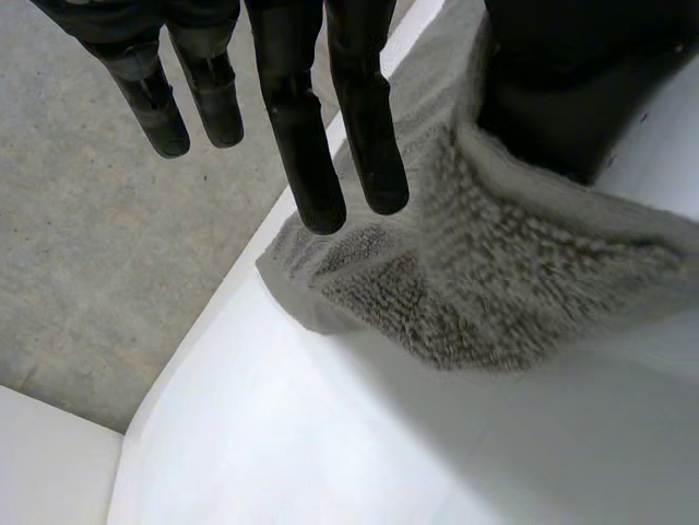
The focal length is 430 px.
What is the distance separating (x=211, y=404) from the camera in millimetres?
339

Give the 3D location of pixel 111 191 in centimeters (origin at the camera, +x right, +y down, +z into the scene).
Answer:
(-31.1, -9.7, 55.5)

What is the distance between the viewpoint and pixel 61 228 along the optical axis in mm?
540

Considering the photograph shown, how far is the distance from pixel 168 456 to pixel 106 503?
15.4 cm

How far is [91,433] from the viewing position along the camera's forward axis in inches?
21.22

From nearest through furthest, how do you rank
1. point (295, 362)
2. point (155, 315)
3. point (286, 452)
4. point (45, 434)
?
point (286, 452), point (295, 362), point (45, 434), point (155, 315)

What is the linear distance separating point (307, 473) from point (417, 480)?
70 mm

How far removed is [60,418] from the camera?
1.752 feet

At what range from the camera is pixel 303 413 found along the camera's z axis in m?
0.231

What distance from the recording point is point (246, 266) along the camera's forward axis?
1.807 feet

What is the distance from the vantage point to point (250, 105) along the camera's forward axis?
1.994ft

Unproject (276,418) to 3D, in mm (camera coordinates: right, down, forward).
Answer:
(-43, 89, 251)

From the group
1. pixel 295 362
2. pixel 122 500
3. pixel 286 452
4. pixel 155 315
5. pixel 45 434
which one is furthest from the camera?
pixel 155 315

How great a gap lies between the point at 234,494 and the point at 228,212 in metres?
0.442

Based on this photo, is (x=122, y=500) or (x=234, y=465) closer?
(x=234, y=465)

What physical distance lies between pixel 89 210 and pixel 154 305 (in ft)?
0.489

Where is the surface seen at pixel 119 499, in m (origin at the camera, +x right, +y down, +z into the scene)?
(-0.223, 0.225, 0.410)

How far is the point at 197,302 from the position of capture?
613 millimetres

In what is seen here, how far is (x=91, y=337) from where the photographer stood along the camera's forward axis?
56.8 centimetres

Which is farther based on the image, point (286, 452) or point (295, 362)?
point (295, 362)

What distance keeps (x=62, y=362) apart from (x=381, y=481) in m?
0.559

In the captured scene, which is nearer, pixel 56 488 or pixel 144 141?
pixel 56 488

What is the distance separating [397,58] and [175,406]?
47.5 centimetres
